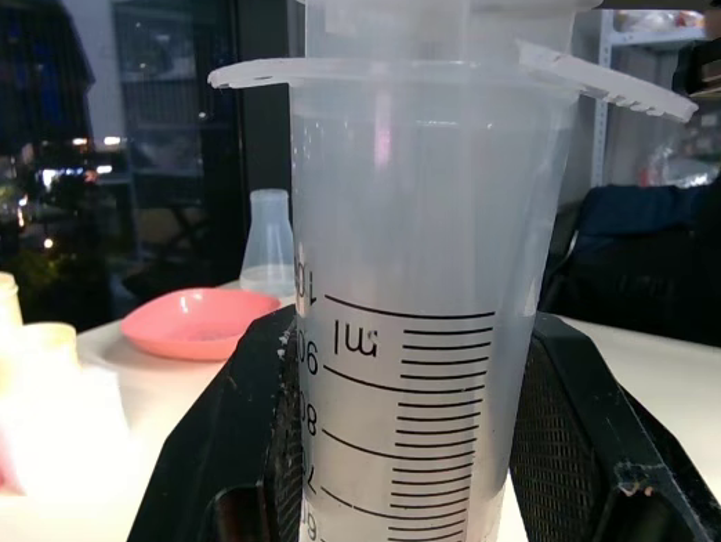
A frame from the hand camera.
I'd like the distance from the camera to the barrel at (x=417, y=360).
approx. 70mm
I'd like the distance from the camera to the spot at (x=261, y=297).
approx. 622mm
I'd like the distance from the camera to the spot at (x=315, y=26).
approx. 69mm
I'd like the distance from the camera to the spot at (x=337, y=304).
approx. 72mm
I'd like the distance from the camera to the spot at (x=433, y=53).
approx. 63mm
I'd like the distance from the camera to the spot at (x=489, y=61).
approx. 63mm
